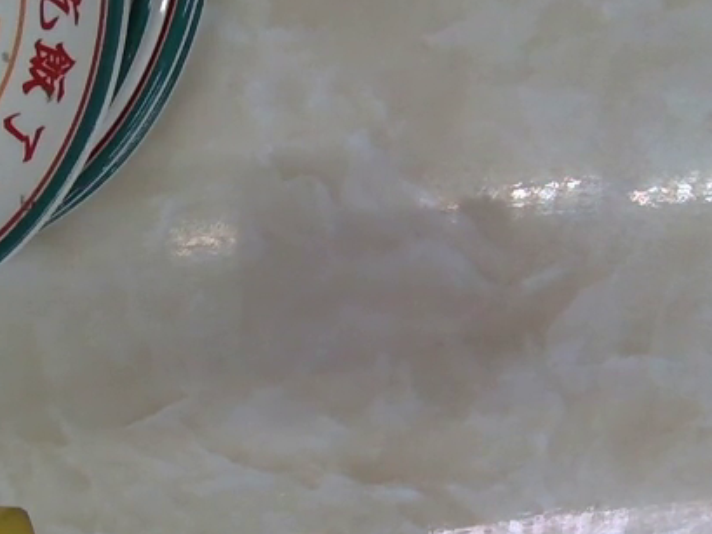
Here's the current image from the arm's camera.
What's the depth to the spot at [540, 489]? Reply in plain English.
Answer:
From where the picture was taken, the spot at [540, 489] is about 8.9 inches away.
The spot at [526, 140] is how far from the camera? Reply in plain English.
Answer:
The range from the camera to the spot at [526, 140] is 8.0 inches.
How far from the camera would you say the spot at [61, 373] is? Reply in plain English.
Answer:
In this image, the depth of the spot at [61, 373] is roughly 8.7 inches.
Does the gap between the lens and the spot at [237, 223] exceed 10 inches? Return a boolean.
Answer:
False
